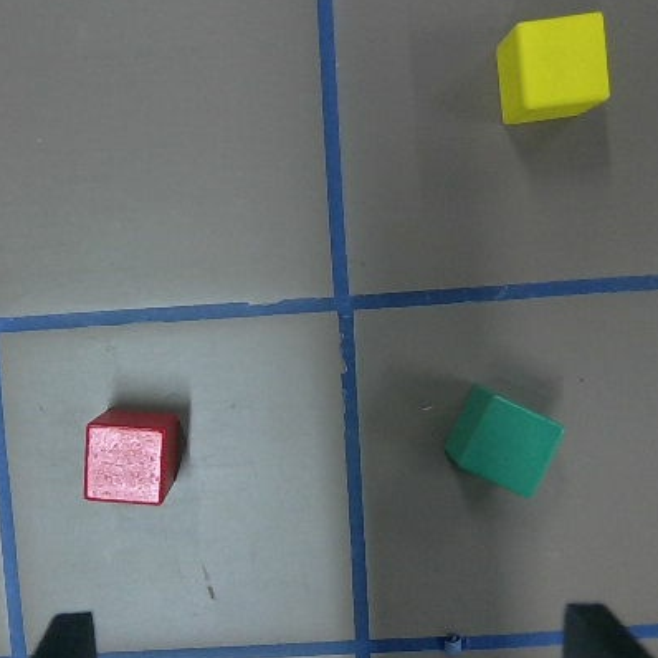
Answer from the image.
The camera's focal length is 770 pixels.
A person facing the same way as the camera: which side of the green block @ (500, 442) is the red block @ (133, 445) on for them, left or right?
Left.
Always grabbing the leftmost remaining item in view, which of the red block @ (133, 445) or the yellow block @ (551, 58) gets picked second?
The yellow block.
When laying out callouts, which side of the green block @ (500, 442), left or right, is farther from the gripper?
Right.
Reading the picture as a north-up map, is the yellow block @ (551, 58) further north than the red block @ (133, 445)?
Yes.
